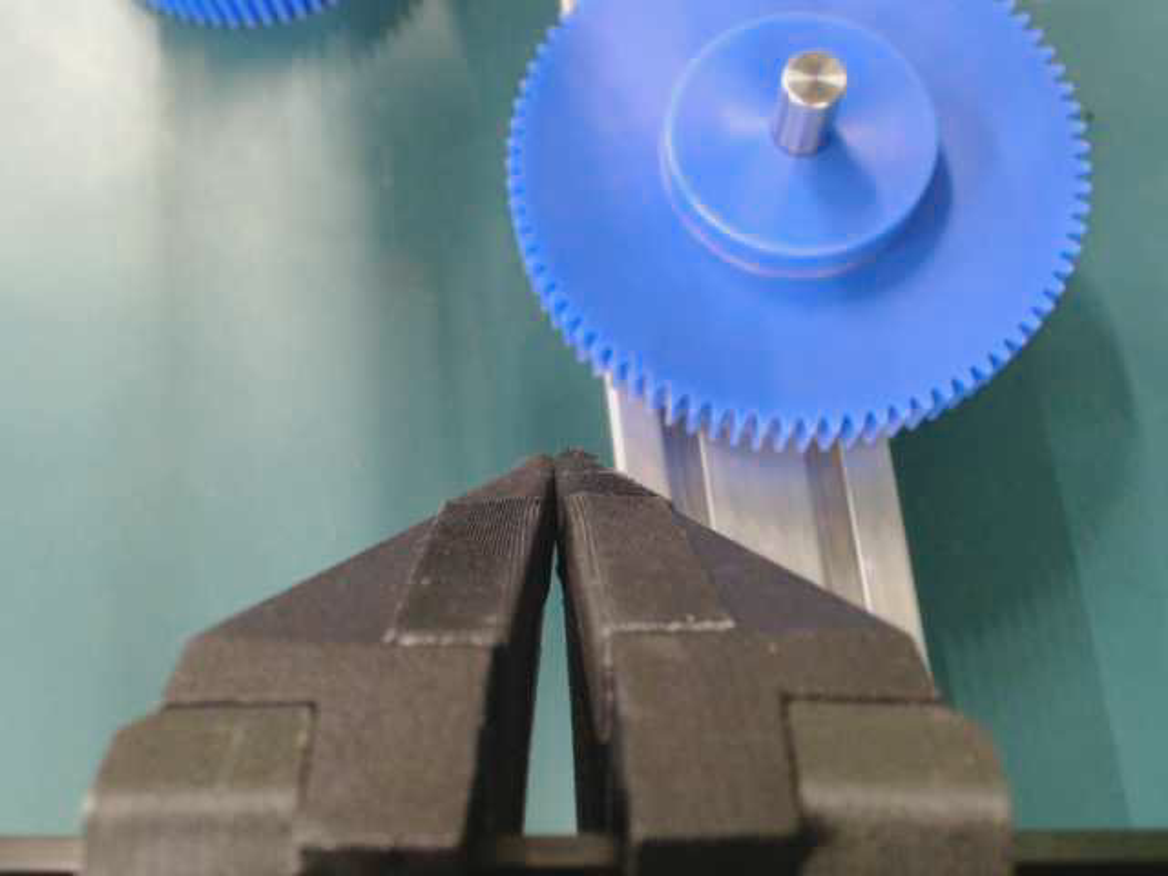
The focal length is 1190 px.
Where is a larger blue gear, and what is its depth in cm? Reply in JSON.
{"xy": [760, 351], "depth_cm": 23.2}
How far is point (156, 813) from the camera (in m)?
0.07
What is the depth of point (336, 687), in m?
0.08
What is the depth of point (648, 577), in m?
0.10
